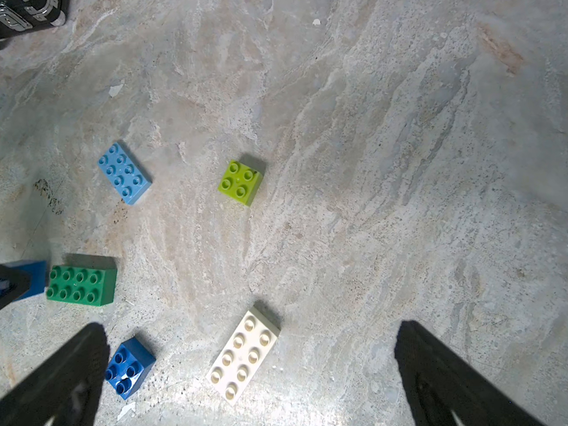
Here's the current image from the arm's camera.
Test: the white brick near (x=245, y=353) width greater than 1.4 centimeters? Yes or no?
yes
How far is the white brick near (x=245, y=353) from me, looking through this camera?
approximately 25.8 centimeters
